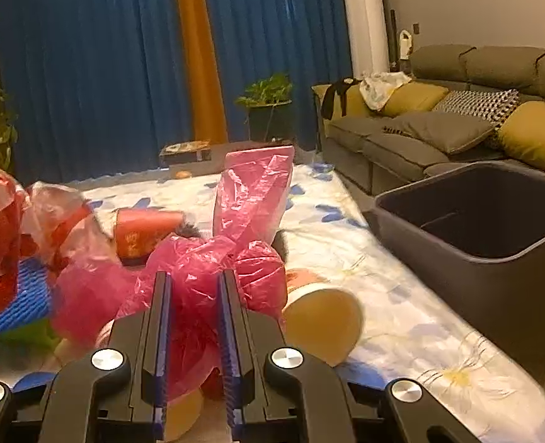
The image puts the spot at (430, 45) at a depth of 110.1 inches.
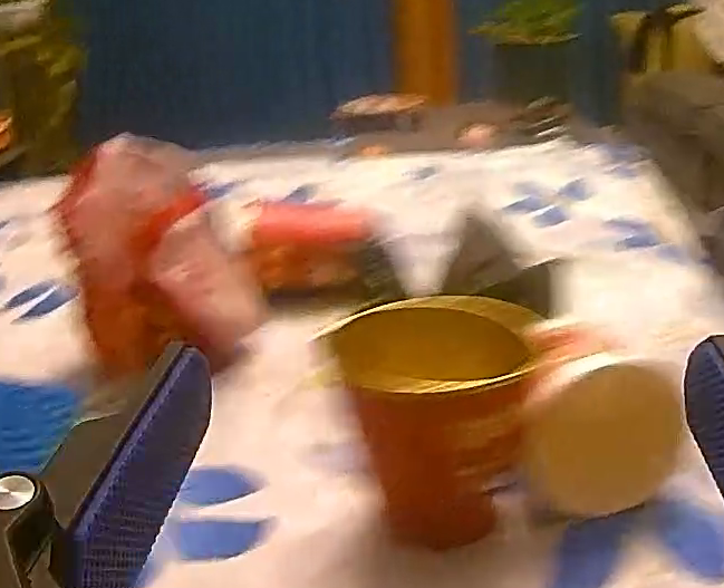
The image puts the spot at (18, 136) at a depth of 91.5 inches.
